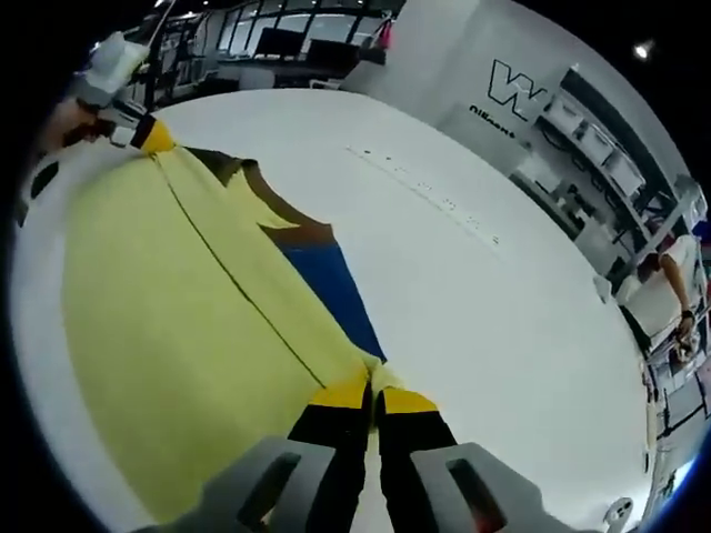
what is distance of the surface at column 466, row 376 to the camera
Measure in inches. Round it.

Roughly 6 inches

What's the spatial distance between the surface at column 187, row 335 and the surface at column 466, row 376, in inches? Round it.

Roughly 7 inches

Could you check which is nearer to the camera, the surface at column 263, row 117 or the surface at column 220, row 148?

The surface at column 220, row 148

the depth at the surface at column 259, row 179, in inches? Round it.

Roughly 7 inches

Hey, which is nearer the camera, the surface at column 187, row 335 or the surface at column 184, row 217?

The surface at column 187, row 335

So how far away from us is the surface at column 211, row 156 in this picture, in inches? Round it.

Roughly 7 inches

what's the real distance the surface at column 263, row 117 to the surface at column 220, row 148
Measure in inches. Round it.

Roughly 6 inches

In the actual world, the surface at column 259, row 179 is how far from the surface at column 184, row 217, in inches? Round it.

Roughly 3 inches

